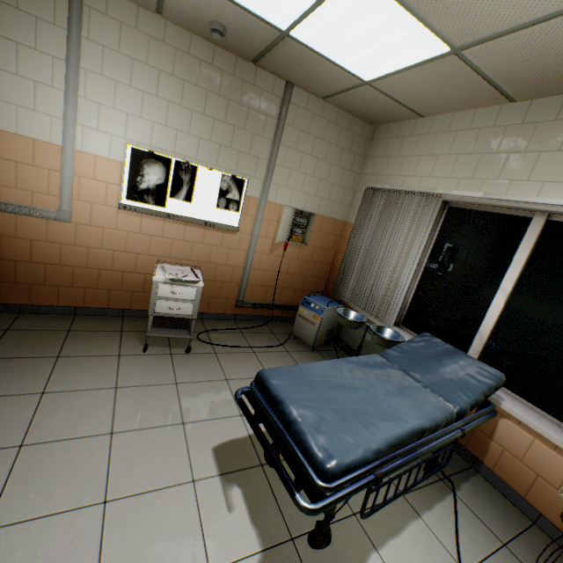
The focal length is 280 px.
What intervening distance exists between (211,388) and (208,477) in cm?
91

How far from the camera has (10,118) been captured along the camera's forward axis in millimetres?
2598

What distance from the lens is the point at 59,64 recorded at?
261 cm

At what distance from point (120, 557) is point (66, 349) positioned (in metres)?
2.00

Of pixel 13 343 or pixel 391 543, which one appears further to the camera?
pixel 13 343

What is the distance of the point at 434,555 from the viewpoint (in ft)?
5.94

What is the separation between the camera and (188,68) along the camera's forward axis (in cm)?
303

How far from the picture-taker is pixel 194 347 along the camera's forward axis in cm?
338

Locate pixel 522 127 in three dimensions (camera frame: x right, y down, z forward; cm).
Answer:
(221, -142, 258)

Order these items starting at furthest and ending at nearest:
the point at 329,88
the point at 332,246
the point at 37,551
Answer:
the point at 332,246
the point at 329,88
the point at 37,551

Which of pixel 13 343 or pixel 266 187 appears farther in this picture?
pixel 266 187

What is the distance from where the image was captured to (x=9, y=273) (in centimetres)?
299

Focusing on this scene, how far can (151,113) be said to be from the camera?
3.04 m

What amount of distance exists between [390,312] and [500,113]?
7.58 feet

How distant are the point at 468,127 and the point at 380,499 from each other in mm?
3616

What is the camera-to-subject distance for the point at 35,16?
8.04ft

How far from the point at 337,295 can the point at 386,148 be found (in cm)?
223

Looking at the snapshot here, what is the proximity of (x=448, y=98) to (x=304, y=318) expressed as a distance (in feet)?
9.77

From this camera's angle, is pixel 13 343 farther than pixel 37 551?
Yes

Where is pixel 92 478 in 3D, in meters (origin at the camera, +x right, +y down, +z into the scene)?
(-1.16, 1.21, 1.73)

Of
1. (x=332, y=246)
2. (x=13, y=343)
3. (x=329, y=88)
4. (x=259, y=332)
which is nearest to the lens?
(x=13, y=343)

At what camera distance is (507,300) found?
2693mm

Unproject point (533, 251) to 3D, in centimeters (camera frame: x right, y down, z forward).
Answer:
(230, -28, 256)
